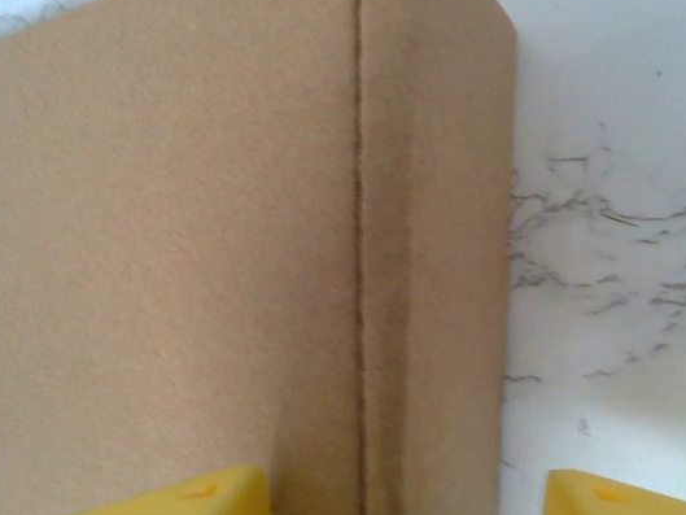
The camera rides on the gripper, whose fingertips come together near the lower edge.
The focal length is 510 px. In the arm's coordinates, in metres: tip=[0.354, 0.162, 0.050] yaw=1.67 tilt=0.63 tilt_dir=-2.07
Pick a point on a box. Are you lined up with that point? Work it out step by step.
Box: pixel (249, 178)
Going straight down, the gripper lands at: (406, 493)
Error right in the picture ≈ -0.025 m
Error up in the picture ≈ 0.058 m
Picture right, in the arm's axes = (cos(yaw), sin(yaw)) = (cos(1.67), sin(1.67)) = (-0.099, 0.995)
Picture up, in the arm's axes = (-sin(yaw), cos(yaw)) = (-0.995, -0.099)
Move = error right · picture right + error up · picture up = -0.025 · (-0.099, 0.995) + 0.058 · (-0.995, -0.099) = (-0.055, -0.031) m
Target = tip + move = (0.354, 0.162) + (-0.055, -0.031) = (0.299, 0.131) m
Distance to move = √((-0.055)² + (-0.031)²) = 0.063 m
Lined up (within 0.02 m)? 0.063 ≥ 0.02, so no
